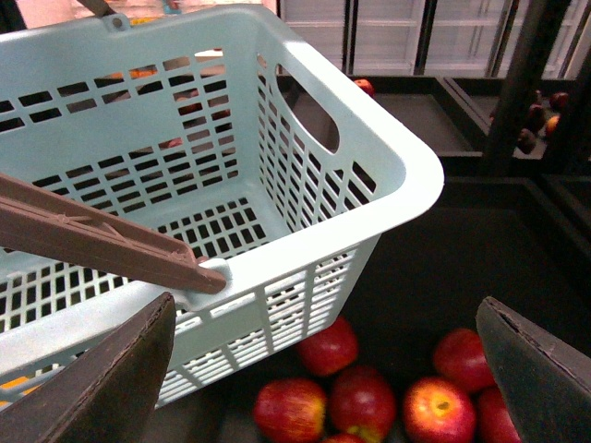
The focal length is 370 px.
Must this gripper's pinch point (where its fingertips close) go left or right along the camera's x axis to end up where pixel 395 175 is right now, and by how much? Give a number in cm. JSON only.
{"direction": "right", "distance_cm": 4.6}

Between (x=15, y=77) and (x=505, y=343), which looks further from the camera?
(x=15, y=77)

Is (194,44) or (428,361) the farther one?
(428,361)

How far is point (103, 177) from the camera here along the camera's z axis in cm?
36.8

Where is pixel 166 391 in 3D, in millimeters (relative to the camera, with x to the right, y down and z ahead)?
(-111, 143, 314)

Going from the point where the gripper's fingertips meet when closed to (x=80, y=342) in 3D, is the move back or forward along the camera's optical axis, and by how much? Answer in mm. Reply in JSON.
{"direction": "forward", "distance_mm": 32}

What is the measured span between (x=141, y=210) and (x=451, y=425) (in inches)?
15.28

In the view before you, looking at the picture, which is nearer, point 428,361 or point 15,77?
point 15,77

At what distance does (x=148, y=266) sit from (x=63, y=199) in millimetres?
33

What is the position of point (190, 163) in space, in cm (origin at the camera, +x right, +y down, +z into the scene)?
(-11.4, -6.8, 40.0)

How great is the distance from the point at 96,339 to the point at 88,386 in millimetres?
81

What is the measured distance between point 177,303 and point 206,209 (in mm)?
289

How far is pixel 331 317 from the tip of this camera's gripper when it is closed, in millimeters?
265

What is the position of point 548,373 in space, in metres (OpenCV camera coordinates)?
(0.051, 0.030, 0.074)

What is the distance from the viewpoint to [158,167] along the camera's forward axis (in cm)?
38.6

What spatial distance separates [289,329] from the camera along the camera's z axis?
325 millimetres

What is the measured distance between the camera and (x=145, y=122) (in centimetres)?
35.6

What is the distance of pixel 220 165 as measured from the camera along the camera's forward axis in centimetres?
41.8

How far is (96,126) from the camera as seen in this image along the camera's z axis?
1.114 feet

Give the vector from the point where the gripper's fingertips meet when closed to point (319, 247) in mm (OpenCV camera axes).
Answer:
(2, -13, 54)

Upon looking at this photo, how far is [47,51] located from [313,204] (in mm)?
247

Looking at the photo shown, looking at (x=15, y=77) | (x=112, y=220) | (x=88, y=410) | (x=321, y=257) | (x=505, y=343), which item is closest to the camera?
(x=88, y=410)

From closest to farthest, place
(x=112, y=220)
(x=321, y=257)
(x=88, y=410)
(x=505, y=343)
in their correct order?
1. (x=88, y=410)
2. (x=505, y=343)
3. (x=112, y=220)
4. (x=321, y=257)

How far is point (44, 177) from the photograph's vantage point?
0.346m

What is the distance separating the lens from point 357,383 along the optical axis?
1.250ft

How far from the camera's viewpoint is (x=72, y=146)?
0.340 m

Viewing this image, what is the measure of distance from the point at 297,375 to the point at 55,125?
1.156 feet
